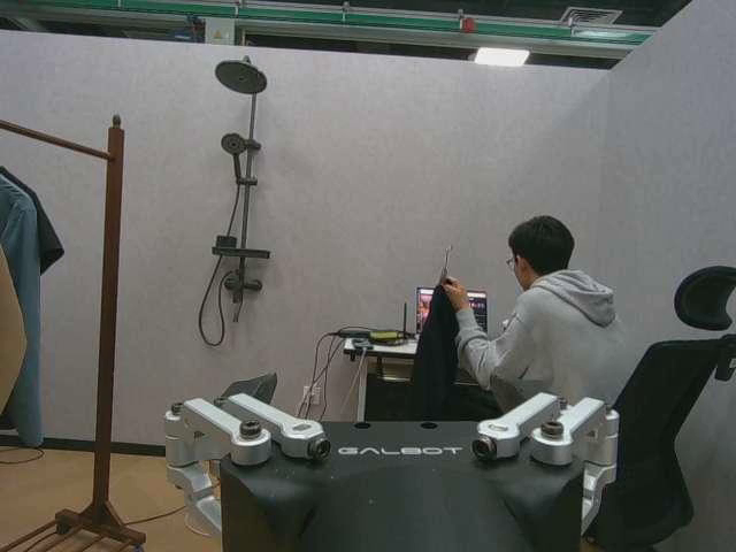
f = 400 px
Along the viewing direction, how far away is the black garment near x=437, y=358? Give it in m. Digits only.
1.27
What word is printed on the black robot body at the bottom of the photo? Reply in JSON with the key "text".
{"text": "GALBOT"}
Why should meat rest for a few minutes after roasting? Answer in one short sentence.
Resting helps the meat hold on to its juices when it is sliced.
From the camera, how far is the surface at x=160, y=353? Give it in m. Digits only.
2.11
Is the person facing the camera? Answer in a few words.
No, they're turned away.
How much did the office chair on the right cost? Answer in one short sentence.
The photo doesn't show what the chair cost, so I can't tell.
